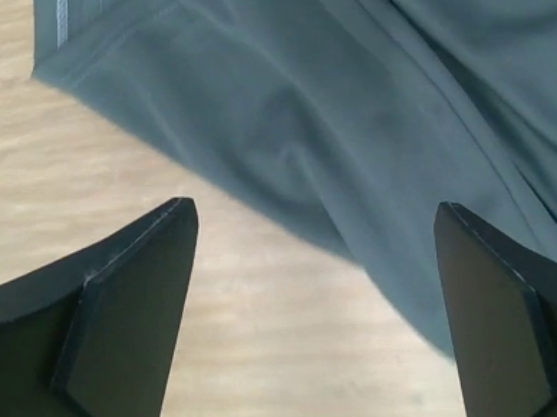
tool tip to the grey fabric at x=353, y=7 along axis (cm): 13
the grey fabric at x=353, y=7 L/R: right
